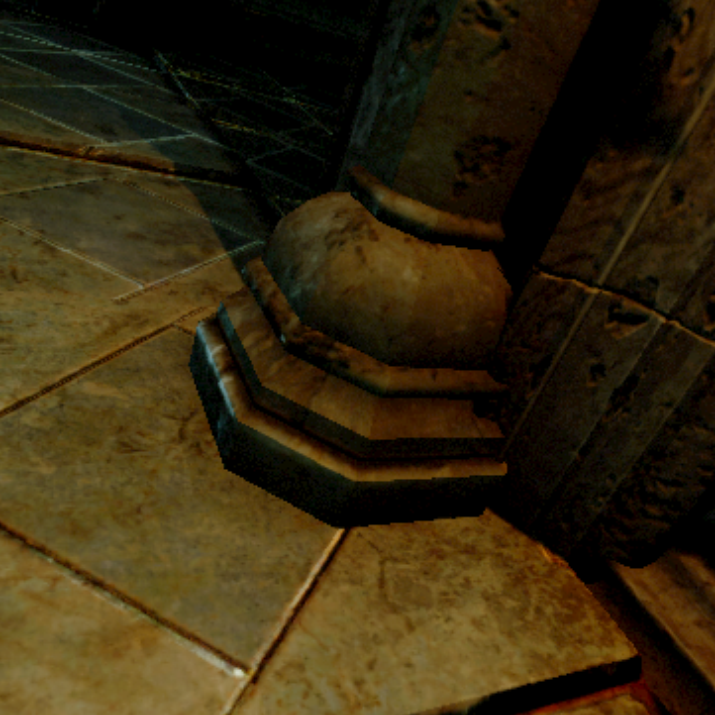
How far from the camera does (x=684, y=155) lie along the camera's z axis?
2.54 ft

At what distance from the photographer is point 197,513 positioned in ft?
2.70

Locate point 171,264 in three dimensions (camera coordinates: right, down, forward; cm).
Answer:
(-45, -22, 151)

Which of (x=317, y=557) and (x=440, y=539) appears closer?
(x=317, y=557)

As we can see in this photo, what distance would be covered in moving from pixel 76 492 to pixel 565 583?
70 cm

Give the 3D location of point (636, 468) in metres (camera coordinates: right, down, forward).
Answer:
(0.40, 0.16, 0.93)

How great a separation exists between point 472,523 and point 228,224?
121cm

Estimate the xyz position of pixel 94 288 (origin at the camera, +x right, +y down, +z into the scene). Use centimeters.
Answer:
(-55, -14, 130)

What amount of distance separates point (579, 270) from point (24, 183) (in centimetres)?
145

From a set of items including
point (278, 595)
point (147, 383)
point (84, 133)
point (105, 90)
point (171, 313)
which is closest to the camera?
point (278, 595)

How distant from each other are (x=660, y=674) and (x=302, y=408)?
63 cm

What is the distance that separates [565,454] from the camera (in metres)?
0.96

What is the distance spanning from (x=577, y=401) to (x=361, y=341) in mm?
336

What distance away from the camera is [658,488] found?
0.93m

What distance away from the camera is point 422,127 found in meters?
0.82

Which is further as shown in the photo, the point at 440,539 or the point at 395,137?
the point at 440,539

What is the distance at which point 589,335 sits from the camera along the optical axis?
892mm

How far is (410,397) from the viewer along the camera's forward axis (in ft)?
2.84

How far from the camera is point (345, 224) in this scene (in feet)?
2.91

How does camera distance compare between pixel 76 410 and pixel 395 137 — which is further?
pixel 76 410

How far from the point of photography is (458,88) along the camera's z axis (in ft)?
2.58

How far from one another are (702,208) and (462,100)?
12.6 inches

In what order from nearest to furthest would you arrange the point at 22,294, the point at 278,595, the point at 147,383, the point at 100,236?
the point at 278,595
the point at 147,383
the point at 22,294
the point at 100,236
